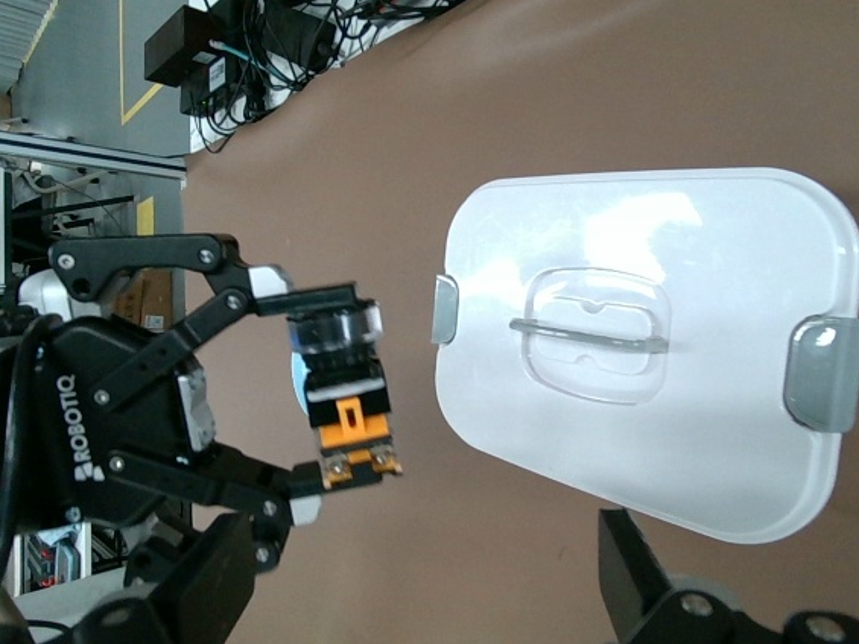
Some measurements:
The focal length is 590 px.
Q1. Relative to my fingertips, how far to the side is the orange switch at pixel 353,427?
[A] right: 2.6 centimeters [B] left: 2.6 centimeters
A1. B

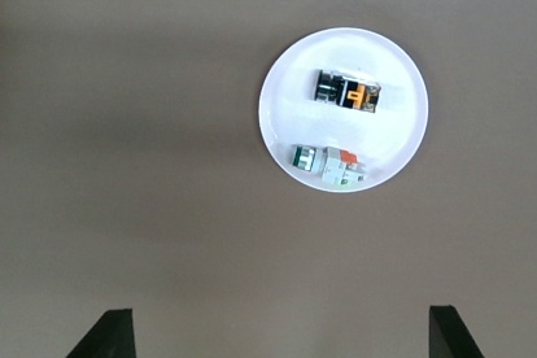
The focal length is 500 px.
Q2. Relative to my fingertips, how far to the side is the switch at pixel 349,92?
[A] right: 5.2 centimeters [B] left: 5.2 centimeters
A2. A

